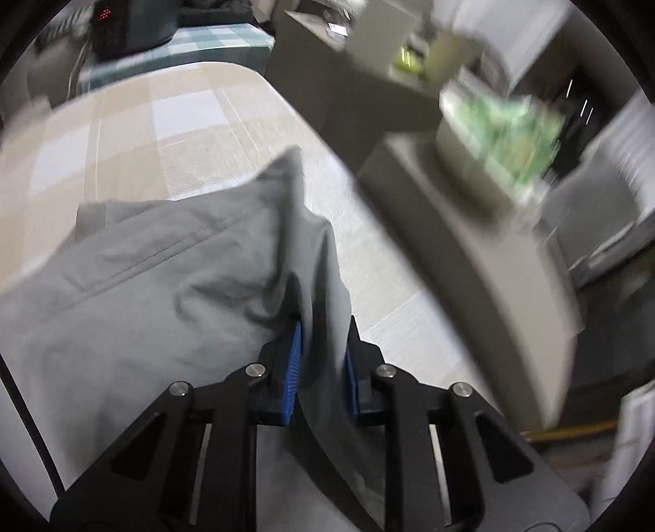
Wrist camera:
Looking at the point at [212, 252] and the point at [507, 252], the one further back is the point at [507, 252].
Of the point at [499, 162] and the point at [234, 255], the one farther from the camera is the point at [499, 162].
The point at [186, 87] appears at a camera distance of 0.224 m.
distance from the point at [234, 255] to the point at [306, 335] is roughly 0.072 m
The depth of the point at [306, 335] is 0.115 m.
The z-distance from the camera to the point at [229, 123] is 0.224 m.
